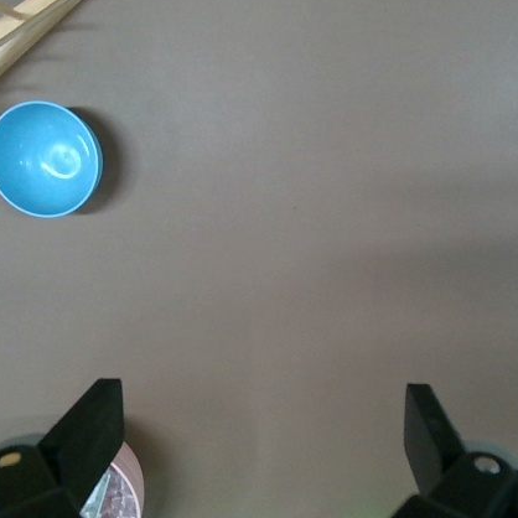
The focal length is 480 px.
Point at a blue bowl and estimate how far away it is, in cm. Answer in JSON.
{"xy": [41, 149], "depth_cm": 59.3}
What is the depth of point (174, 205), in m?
0.61
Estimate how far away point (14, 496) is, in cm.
9.2
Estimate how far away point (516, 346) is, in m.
0.63
